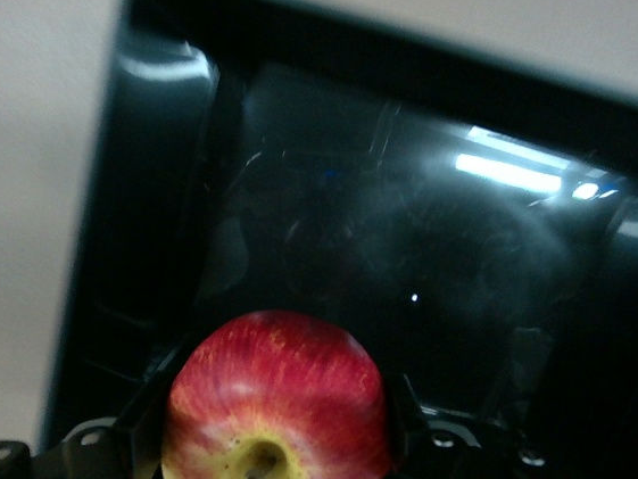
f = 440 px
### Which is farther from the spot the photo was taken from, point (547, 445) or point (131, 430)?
point (547, 445)

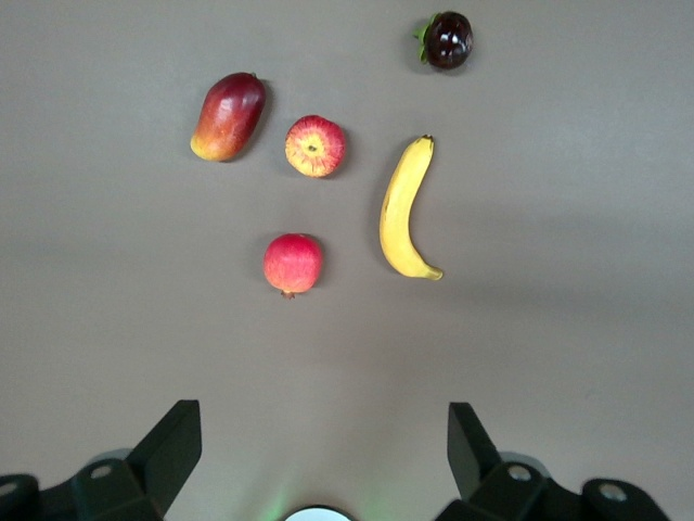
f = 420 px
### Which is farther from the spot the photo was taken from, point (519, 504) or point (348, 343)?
point (348, 343)

